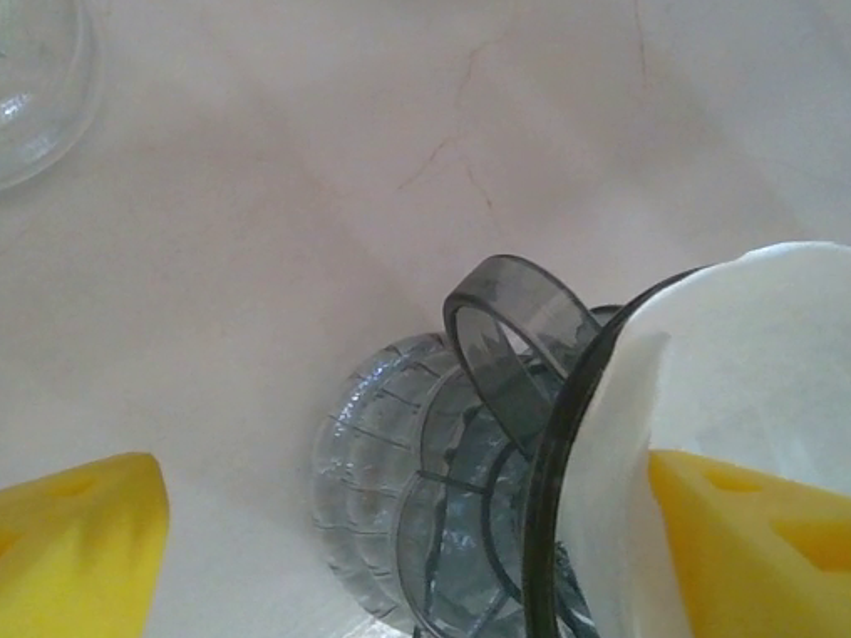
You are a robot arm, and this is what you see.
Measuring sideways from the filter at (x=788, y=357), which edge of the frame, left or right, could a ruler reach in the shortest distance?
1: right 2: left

1

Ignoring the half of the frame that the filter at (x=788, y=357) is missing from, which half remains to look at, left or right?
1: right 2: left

1

